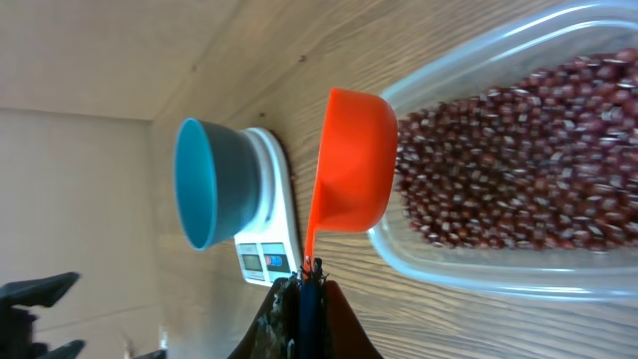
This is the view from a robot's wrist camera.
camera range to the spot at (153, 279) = 107 centimetres
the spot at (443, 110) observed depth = 20 centimetres
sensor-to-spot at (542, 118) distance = 16 centimetres
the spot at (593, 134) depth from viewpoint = 15 centimetres
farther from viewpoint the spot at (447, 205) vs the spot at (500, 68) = the spot at (447, 205)
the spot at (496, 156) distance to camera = 18 centimetres
